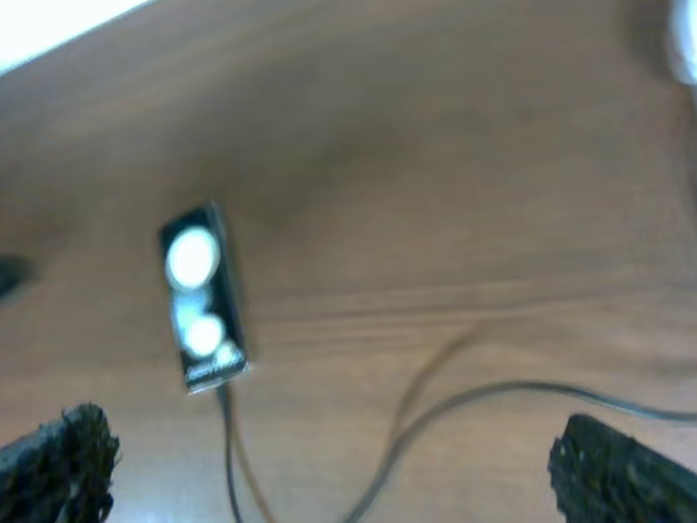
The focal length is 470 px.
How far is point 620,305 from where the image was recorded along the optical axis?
303 mm

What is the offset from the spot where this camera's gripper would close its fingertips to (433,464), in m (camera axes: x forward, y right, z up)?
(0.235, 0.061, -0.107)

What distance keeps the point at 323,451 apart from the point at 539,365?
0.172 metres

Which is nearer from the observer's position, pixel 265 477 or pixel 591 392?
pixel 591 392

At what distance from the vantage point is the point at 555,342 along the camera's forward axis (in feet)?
1.029

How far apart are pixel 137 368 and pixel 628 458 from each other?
458 millimetres

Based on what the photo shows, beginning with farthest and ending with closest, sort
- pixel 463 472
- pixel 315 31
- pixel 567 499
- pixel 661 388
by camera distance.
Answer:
pixel 315 31 → pixel 463 472 → pixel 661 388 → pixel 567 499

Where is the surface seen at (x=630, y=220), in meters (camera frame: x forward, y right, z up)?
(0.309, 0.184, 0.027)

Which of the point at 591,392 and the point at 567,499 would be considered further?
the point at 591,392

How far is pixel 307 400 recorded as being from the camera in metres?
0.375

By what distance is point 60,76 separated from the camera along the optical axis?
59.6 cm

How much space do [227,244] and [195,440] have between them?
17.6cm

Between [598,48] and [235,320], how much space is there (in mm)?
353

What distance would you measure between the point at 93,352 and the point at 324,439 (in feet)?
0.900

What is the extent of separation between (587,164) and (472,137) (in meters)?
0.083

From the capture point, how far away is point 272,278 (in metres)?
0.410

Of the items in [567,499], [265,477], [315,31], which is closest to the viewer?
[567,499]

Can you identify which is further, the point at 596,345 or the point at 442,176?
the point at 442,176

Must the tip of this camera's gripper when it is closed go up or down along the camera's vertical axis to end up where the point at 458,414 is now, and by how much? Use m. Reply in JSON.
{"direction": "down", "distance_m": 0.072}

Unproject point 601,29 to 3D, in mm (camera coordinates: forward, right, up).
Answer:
(339, 182, 166)

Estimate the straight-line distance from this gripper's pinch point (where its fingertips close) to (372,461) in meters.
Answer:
0.276

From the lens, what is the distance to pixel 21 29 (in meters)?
0.581

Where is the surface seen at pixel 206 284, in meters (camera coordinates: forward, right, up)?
(0.431, -0.130, -0.021)

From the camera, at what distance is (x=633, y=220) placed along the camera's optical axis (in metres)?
0.309

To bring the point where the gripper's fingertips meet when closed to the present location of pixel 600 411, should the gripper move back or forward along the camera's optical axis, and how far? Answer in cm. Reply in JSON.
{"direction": "forward", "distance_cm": 20.2}

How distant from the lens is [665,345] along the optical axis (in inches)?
11.42

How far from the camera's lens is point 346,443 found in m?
0.357
